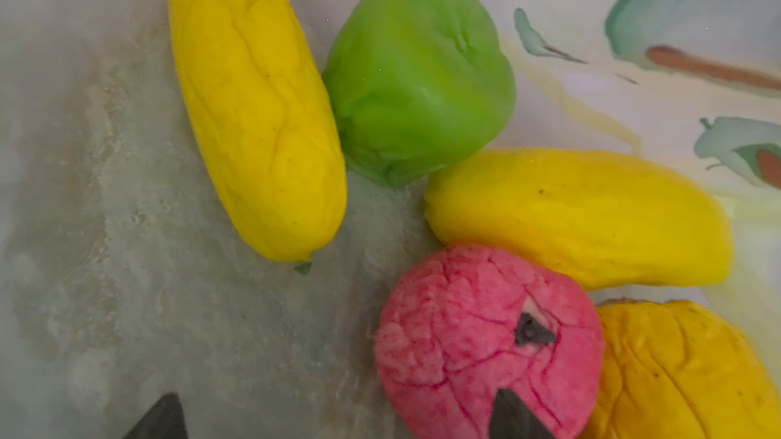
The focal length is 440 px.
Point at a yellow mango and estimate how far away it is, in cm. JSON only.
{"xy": [251, 82], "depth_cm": 14.3}
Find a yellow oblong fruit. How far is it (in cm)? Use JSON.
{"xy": [603, 216], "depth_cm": 17.0}
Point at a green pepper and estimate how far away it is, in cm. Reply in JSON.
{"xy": [418, 82], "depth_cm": 14.9}
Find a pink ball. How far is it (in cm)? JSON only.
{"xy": [492, 323], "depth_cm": 13.1}
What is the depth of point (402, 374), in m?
0.142
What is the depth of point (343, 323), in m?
0.172
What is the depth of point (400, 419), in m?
0.166
